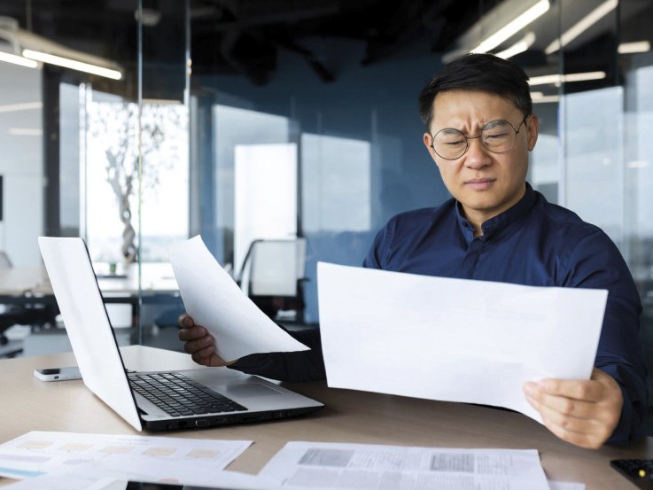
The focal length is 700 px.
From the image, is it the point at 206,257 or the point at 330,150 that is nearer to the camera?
the point at 206,257

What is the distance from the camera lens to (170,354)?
1.98m

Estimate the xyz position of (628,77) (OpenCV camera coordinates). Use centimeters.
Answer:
(174, -97, 401)

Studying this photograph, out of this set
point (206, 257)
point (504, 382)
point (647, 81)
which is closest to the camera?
point (504, 382)

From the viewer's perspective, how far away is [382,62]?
4.53 m

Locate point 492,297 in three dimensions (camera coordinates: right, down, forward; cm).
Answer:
(22, 7, 94)

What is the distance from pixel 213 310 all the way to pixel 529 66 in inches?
135

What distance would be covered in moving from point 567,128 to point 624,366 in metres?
3.30

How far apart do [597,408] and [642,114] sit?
3456mm

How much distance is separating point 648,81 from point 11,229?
12.9ft

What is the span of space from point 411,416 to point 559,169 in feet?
10.7

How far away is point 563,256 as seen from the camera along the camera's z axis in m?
1.55

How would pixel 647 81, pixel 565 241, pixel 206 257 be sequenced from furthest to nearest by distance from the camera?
1. pixel 647 81
2. pixel 565 241
3. pixel 206 257

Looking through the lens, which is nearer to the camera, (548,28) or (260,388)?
(260,388)

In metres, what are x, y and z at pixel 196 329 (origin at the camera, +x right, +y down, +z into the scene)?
(-0.29, 0.18, 1.53)

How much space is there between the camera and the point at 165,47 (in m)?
4.53

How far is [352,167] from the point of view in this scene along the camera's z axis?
4555 mm

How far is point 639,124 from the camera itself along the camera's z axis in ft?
13.1

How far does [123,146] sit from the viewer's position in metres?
4.49

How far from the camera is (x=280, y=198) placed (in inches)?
182

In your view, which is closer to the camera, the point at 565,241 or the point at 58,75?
the point at 565,241

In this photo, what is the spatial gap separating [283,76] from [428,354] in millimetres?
3846

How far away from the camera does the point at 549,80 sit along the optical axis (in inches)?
165
